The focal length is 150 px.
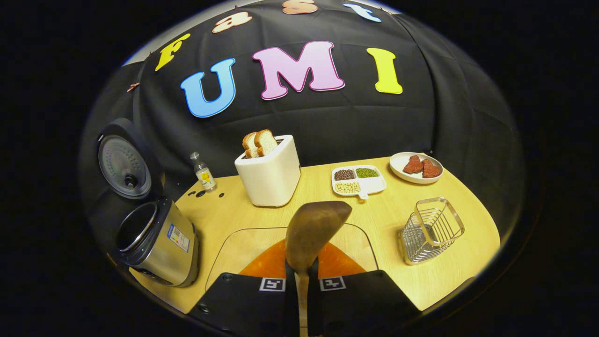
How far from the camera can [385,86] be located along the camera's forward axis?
1.665ft

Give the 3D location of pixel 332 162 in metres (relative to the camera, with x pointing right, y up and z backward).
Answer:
(0.154, 0.051, -0.702)

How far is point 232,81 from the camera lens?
0.492 metres

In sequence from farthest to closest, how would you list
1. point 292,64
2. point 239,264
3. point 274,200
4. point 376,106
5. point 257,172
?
point 376,106
point 292,64
point 274,200
point 257,172
point 239,264

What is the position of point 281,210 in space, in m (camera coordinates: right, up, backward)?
(-0.051, -0.120, -0.399)

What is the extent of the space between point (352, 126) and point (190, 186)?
0.962m

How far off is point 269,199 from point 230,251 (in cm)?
18.9

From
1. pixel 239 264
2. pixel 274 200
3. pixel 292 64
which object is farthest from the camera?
pixel 292 64

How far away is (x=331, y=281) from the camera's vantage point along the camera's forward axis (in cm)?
6.2

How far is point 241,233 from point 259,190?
0.140m

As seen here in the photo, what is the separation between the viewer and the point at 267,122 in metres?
0.605

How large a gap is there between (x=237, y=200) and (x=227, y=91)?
52.2cm

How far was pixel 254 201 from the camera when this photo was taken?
41.2 centimetres

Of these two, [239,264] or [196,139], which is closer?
[239,264]

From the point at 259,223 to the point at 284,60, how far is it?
2.293 feet

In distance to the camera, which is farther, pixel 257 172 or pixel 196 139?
pixel 196 139

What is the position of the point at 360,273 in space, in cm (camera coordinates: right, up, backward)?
(3.5, -6.7, -6.3)

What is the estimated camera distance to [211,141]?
0.632 meters

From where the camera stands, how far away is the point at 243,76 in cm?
48.9

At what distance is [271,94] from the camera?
1.779 ft

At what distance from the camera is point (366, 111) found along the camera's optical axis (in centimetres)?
57.8

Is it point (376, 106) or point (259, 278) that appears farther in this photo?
point (376, 106)

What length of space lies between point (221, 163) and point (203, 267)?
579mm
